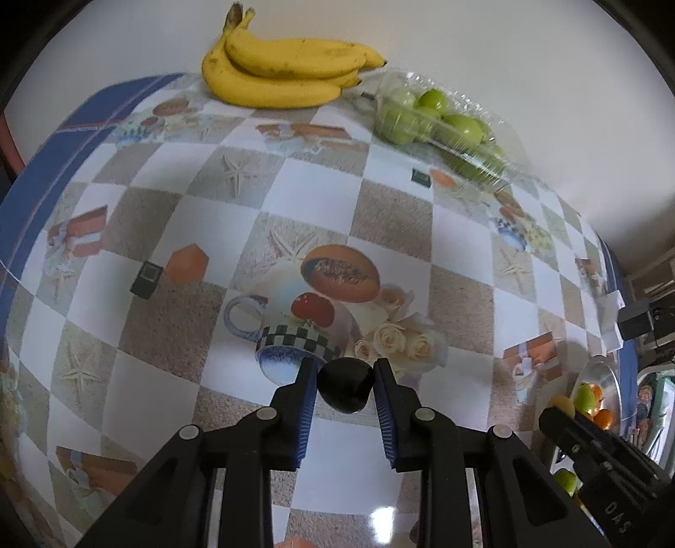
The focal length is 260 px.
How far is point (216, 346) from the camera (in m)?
0.14
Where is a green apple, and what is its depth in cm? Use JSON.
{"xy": [434, 99], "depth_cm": 23.7}
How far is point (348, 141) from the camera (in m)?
0.22
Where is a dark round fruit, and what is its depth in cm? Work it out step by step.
Position in the image: (345, 381)
Edge pixels: (318, 373), (369, 393)
Apparent size = sqrt((369 - 318)^2 + (393 - 373)^2) = 55 px
Real size ≈ 2.5 cm
Distance from the camera = focal length * real size / apparent size = 260 * 2.5 / 55 = 11.8 cm
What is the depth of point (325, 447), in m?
0.13
